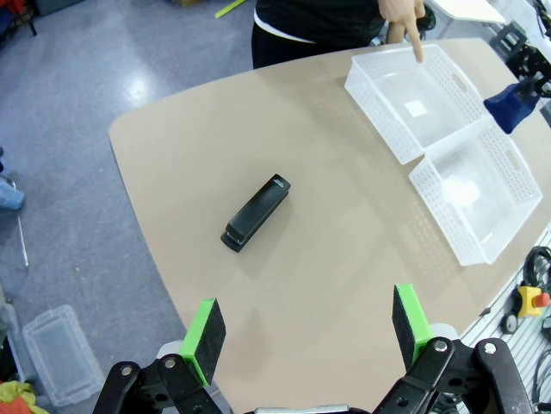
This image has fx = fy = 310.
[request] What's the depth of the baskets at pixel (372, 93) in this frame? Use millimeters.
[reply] About 503 millimeters from the camera.
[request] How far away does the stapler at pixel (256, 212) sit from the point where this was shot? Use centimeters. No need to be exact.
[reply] The stapler at pixel (256, 212) sits about 39 centimeters away.
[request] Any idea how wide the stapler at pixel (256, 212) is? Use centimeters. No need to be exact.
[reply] My estimate is 3 centimeters.
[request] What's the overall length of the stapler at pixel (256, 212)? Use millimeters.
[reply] I'd put the stapler at pixel (256, 212) at 119 millimeters.
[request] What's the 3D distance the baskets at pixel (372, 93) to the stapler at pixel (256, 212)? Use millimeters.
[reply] Around 303 millimeters, point to point.
